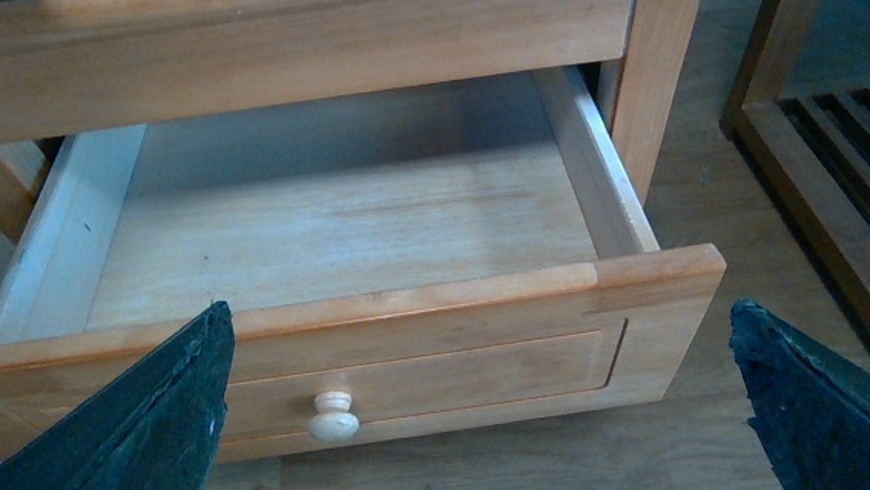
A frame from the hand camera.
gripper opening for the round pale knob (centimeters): 1.9
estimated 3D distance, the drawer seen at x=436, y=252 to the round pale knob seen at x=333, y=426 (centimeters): 14.6
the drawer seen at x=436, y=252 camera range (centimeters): 41.0
